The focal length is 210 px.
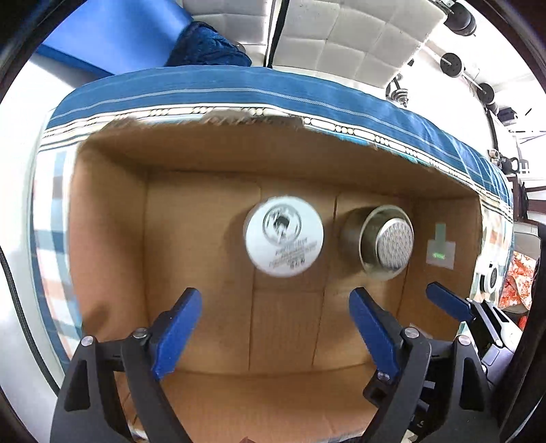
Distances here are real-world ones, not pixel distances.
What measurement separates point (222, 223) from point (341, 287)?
0.16 meters

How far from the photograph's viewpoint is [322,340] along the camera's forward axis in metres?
0.24

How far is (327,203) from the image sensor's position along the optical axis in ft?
0.74

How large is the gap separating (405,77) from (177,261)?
5.841 ft

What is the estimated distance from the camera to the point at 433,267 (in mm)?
203

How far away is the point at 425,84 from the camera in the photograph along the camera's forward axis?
40.80 inches

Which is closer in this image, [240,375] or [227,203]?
[227,203]

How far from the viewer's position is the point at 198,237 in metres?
0.21

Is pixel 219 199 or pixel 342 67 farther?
pixel 342 67

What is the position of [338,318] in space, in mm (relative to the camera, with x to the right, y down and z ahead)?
(82, 111, 244)

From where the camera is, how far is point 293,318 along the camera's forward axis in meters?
0.23

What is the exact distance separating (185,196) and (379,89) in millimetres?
760

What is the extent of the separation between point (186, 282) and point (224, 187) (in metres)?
0.11

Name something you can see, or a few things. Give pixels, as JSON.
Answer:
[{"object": "jar", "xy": [283, 235]}]

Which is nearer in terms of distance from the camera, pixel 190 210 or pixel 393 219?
pixel 393 219

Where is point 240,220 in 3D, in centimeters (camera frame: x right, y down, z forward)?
(-3.5, -1.1, 21.3)

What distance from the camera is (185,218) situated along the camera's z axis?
0.666 feet

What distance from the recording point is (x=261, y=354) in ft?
0.77
